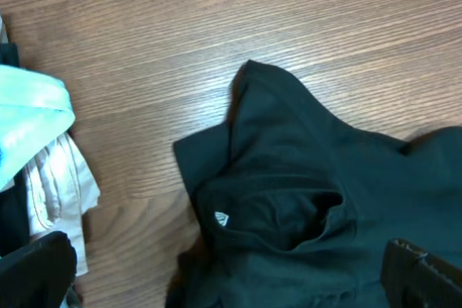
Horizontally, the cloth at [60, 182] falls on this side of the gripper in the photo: left
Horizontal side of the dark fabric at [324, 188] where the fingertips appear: left
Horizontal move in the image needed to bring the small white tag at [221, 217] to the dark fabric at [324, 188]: right.
